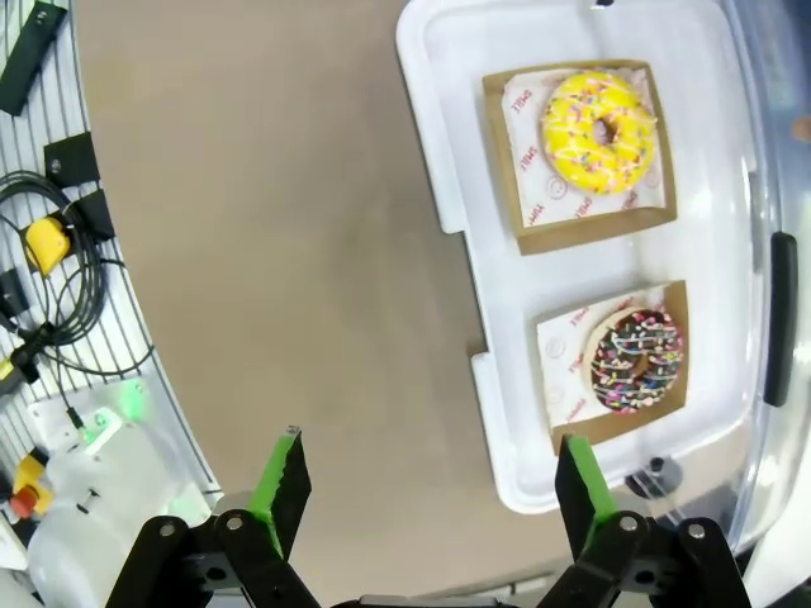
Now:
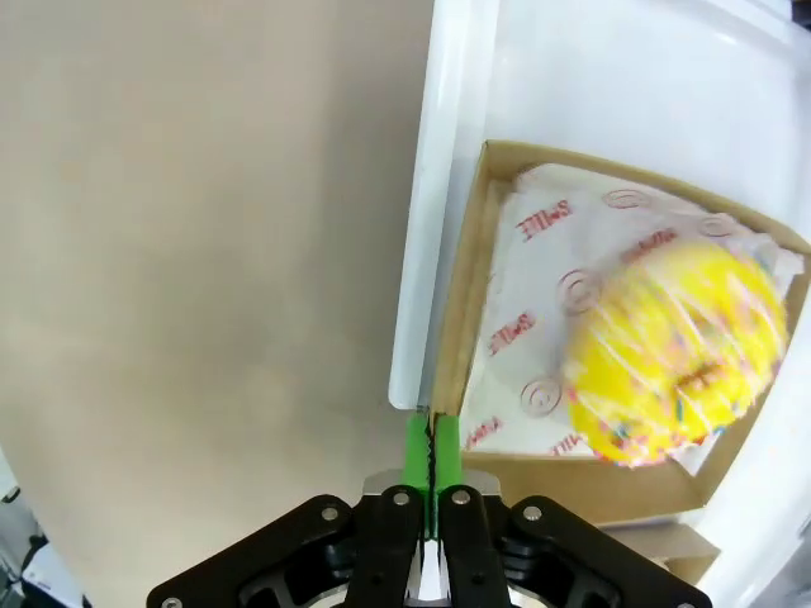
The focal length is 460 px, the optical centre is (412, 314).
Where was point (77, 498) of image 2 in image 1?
[264, 421]
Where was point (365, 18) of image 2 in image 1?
[399, 54]
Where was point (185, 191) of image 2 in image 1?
[333, 156]
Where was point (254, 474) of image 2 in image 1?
[402, 319]
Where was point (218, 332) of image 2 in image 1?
[367, 227]
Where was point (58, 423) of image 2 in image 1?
[250, 351]
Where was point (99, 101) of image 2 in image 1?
[265, 123]
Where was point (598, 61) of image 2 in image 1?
[505, 42]
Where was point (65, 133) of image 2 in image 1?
[242, 146]
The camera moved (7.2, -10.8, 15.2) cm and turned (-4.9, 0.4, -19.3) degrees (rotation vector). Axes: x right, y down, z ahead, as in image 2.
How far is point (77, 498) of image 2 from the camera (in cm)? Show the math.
In image 1: (264, 421)
Lens distortion: too large to triangulate
Estimated depth ≈ 22.9 cm
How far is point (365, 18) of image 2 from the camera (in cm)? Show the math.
In image 1: (399, 54)
Lens distortion: too large to triangulate
Estimated depth ≈ 13.2 cm
